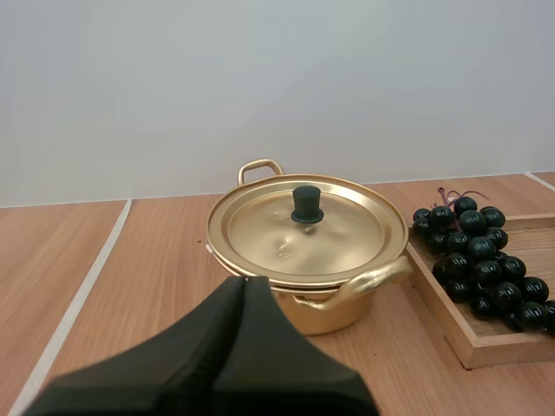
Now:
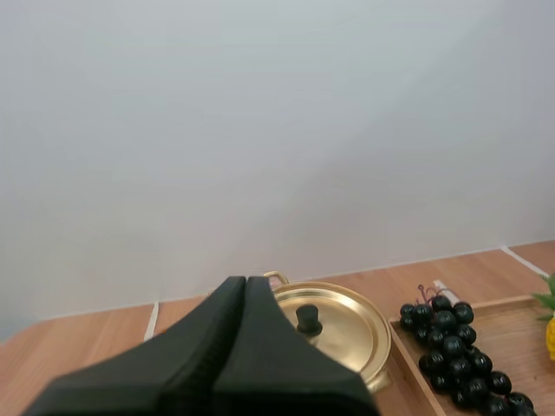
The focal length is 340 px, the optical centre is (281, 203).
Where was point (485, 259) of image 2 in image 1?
[506, 181]
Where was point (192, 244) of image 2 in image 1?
[174, 136]
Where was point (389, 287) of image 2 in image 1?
[397, 200]
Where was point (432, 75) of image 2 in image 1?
out of view
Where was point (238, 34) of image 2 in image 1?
out of view
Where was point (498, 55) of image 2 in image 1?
out of view
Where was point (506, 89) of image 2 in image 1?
out of view
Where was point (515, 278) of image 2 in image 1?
[540, 200]
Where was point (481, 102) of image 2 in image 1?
out of view
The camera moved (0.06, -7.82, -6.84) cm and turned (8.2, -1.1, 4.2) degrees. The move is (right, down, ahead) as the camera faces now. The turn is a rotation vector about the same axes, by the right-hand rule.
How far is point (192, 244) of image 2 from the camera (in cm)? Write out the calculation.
In image 1: (174, 136)
Lens distortion: small
Without the rotation = (174, 136) rotated by (-8.2, 1.1, -4.2) degrees = (180, 193)
Parallax in y = 193 − 244 = -51 px
Pixels from centre = 193 − 203 = -10 px
Depth = (focal length × move down − pixels from centre × move ahead) / parallax = (340 × (-7.82) − (-10) × (-6.84)) / (-51) = (-2658.8 − 68.4) / (-51) = -2727.2 / (-51) = 53.5 cm
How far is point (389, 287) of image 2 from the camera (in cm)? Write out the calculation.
In image 1: (397, 200)
Lens distortion: small
Without the rotation = (397, 200) rotated by (-8.2, 1.1, -4.2) degrees = (406, 240)
Parallax in y = 240 − 287 = -47 px
Pixels from centre = 240 − 203 = 37 px
Depth = (focal length × move down − pixels from centre × move ahead) / parallax = (340 × (-7.82) − 37 × (-6.84)) / (-47) = (-2658.8 − (-253.08)) / (-47) = -2405.72 / (-47) = 51.2 cm
